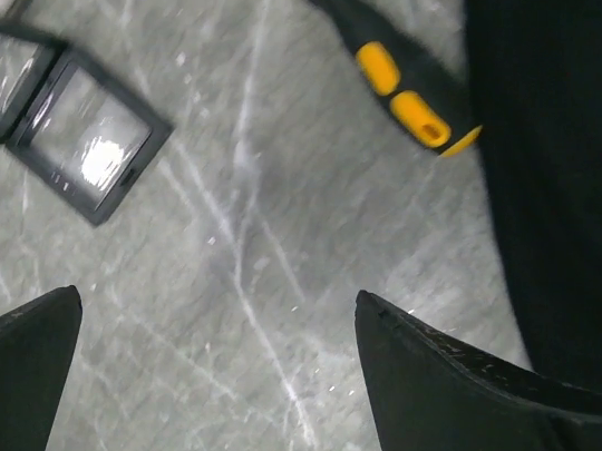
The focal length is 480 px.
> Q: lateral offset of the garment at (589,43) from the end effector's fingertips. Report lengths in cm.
Right 14.8cm
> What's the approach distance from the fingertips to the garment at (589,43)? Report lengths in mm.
About 105mm
